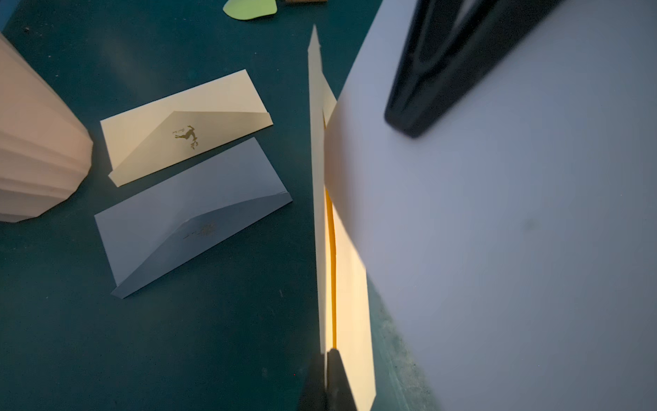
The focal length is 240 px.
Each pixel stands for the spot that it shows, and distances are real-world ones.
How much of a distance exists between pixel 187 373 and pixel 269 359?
82 millimetres

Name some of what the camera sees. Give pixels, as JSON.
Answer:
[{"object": "yellow envelope", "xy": [347, 303]}]

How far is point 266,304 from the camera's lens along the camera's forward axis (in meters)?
0.256

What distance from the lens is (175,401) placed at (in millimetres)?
219

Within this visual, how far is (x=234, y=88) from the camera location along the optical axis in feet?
1.179

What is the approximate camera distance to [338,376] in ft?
0.243

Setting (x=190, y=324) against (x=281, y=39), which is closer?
(x=190, y=324)

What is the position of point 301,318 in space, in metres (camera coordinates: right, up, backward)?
(-0.030, -0.117, -0.253)

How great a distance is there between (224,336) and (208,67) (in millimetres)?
364

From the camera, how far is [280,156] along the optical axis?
324 mm

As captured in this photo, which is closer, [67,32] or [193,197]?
[193,197]

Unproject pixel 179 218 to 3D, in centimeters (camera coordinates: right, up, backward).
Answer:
(-18.2, -1.5, -28.4)

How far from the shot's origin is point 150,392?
0.220 metres

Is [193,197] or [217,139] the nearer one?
[193,197]

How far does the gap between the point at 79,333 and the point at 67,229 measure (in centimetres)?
11.6

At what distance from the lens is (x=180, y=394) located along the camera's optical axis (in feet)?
0.725

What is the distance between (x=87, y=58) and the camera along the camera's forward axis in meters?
0.368

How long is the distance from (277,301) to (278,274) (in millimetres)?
28
